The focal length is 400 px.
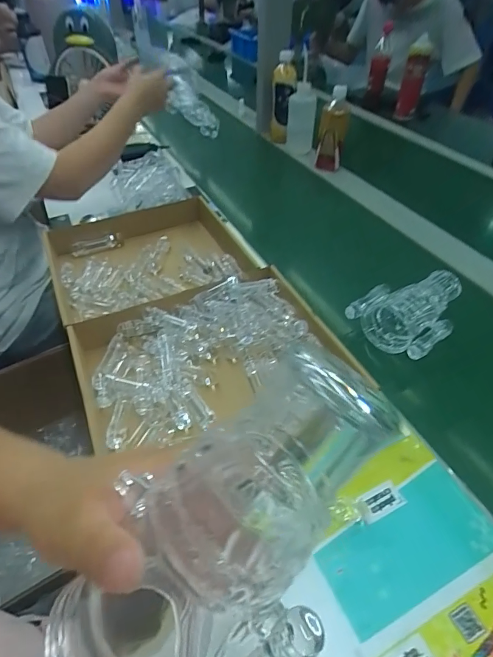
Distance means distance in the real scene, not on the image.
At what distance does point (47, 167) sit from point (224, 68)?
1.62 metres

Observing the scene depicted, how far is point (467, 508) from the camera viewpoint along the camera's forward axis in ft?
1.38

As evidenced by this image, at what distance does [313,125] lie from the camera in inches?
41.65

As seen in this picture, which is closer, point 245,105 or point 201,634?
point 201,634

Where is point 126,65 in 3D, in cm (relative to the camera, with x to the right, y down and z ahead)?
(-27.1, -59.4, 89.8)

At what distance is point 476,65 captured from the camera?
1559 mm

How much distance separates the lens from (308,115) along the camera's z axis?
1.04 metres

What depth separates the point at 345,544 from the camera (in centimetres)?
39.8

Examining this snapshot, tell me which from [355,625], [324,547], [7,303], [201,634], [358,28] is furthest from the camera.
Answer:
[358,28]

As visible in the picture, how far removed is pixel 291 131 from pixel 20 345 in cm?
87.9

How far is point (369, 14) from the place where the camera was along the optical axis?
5.574 feet

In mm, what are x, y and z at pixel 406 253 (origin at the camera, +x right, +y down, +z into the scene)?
(338, -159, 839)

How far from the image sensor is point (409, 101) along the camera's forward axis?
4.005ft

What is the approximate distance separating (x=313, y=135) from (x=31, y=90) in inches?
43.07

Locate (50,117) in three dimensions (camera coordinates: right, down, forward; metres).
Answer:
(-0.486, -0.523, 0.987)

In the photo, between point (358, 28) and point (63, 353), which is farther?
point (358, 28)

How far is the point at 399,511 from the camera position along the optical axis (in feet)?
1.38

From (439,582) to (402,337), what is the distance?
306mm

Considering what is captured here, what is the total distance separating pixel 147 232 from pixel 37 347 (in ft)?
1.22

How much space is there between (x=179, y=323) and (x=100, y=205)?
1.333ft

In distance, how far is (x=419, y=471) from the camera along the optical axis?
0.45 m

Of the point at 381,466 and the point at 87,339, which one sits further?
the point at 87,339

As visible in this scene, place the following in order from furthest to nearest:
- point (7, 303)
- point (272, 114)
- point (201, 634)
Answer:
point (272, 114)
point (7, 303)
point (201, 634)
